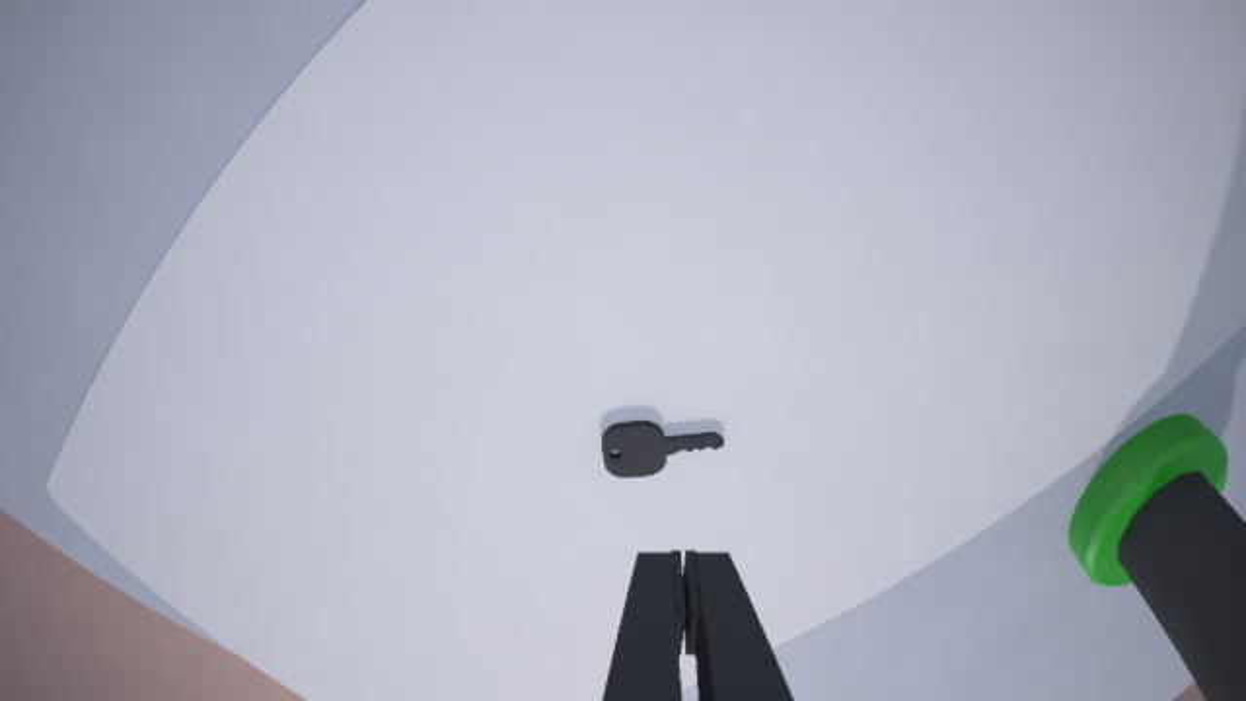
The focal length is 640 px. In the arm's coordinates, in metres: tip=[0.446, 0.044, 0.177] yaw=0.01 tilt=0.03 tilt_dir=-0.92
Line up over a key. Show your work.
Key: pixel (647, 446)
Spot straight below the gripper: (654, 325)
Gap right in the image ≈ 0.000 m
Gap up in the image ≈ -0.041 m
Image right, in the arm's axes = (cos(yaw), sin(yaw)) = (cos(0.01), sin(0.01)) = (1.000, 0.010)
Image up, in the arm's axes = (-sin(yaw), cos(yaw)) = (-0.010, 1.000)
Move = gap right × image right + gap up × image up = 0.000 × (1.000, 0.010) + (-0.041) × (-0.010, 1.000) = (0.000, -0.041) m
New position = tip + move = (0.446, 0.044) + (0.000, -0.041) = (0.446, 0.003) m
Distance to move = √(0.000² + (-0.041)²) = 0.041 m
Lined up before the move (within 0.02 m)? 0.041 ≥ 0.02, so no
